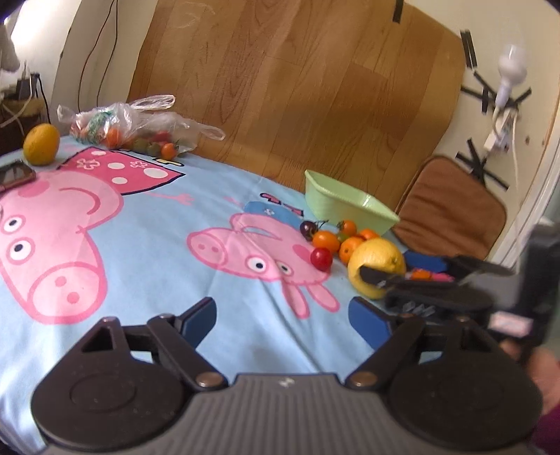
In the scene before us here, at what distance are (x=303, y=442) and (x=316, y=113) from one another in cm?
57.4

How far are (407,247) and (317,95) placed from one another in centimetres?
37.6

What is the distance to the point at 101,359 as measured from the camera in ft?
0.18

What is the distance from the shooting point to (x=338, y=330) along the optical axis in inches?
8.50

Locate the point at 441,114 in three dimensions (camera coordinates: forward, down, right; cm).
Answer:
(46.8, -28.8, 35.6)

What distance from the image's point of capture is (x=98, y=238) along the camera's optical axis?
0.19 metres

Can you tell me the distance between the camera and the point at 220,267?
23.1 cm

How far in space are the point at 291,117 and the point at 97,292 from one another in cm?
50.7

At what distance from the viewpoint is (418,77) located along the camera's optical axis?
44.3 centimetres

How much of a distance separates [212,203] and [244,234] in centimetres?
7.9

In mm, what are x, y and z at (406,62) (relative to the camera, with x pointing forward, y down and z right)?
(432, -393, 266)

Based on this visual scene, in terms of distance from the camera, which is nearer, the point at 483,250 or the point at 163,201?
the point at 163,201

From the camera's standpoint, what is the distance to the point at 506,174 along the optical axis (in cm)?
53.6

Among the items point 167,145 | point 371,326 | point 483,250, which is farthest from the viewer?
point 483,250

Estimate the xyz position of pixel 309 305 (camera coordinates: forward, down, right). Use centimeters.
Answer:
(23.3, 5.9, 2.1)

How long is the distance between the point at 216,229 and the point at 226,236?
0.02 m

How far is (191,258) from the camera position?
225mm

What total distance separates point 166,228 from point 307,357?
184 mm

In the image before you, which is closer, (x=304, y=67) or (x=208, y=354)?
(x=208, y=354)

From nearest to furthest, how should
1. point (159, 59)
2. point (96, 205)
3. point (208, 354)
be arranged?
point (208, 354)
point (96, 205)
point (159, 59)

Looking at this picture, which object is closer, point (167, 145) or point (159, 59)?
point (167, 145)

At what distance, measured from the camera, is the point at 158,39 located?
0.43 metres

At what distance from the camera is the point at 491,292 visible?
15.8cm
